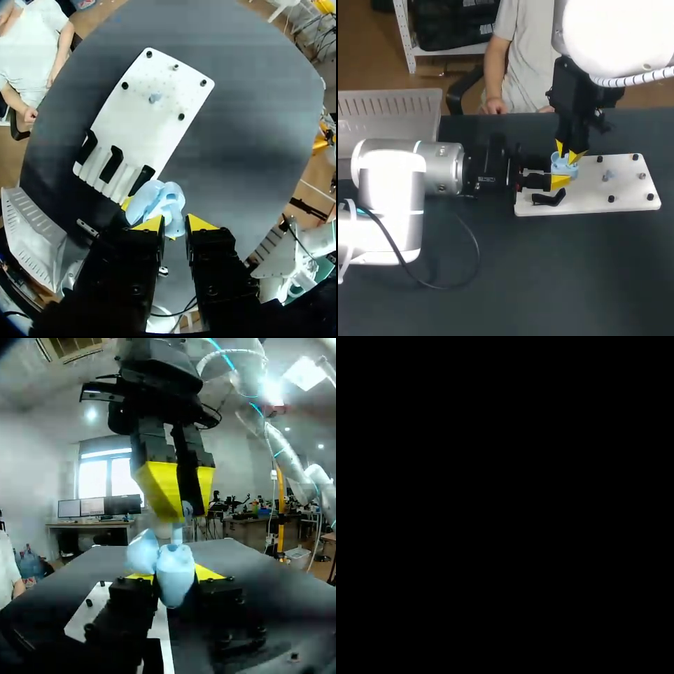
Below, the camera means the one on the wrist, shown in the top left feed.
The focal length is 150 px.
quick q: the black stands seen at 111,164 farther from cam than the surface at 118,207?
No.
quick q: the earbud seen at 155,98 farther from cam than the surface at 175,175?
No.
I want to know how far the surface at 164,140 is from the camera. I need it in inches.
10.1 inches.
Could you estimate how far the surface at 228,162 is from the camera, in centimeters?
27.2 centimeters.
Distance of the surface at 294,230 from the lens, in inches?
13.8 inches.
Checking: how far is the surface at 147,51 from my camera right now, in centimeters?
22.7 centimeters.
